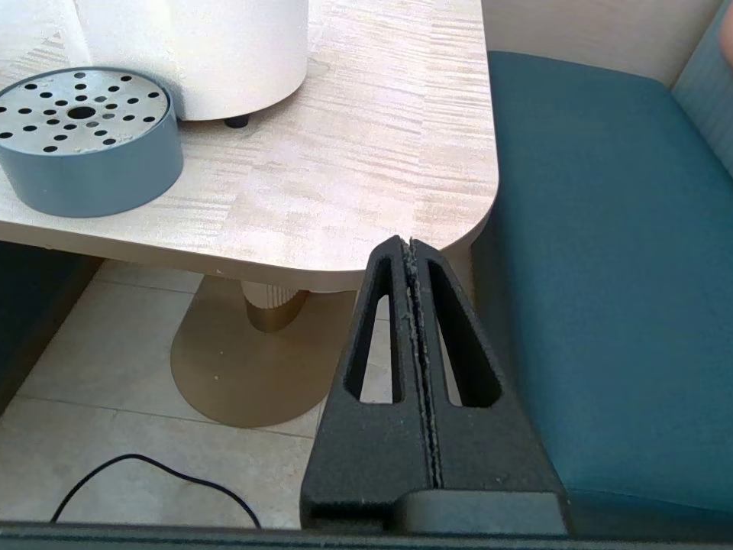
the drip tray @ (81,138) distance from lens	12.5 inches
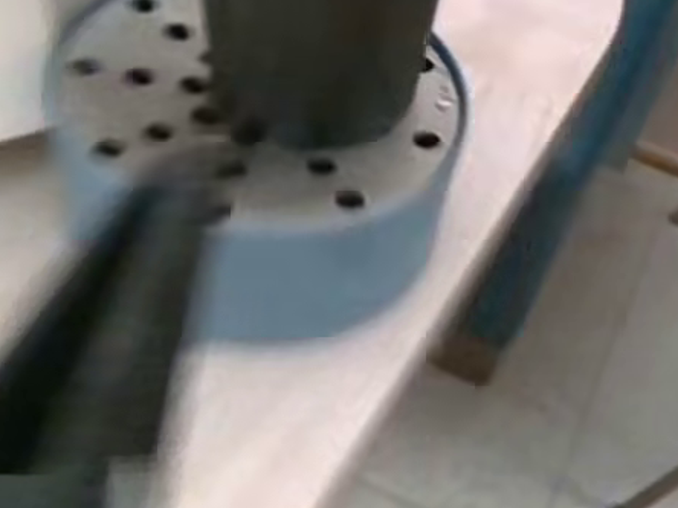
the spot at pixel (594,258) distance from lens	53.9 inches
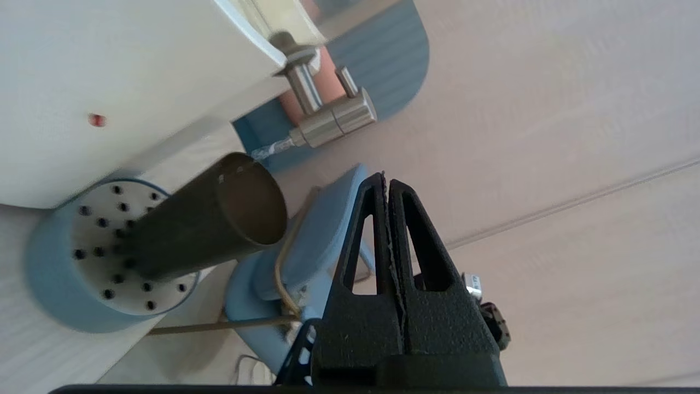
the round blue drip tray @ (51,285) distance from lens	10.5 inches
